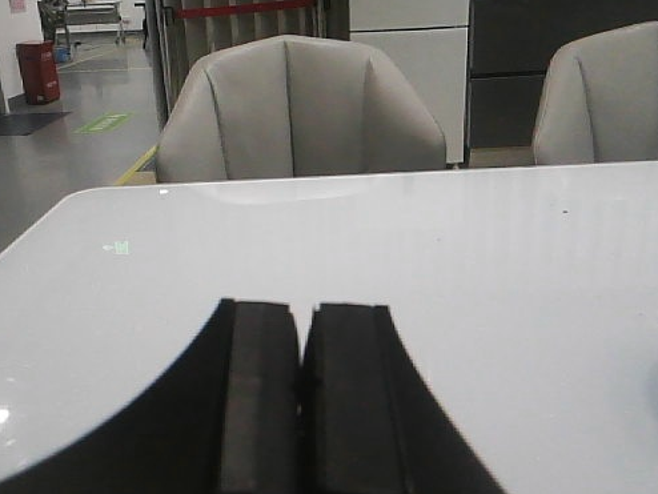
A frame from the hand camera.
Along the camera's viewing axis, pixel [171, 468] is 7 cm out.
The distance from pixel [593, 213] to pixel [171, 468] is 74 cm.
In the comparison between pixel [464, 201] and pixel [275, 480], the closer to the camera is pixel [275, 480].
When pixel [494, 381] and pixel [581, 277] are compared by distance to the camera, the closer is pixel [494, 381].
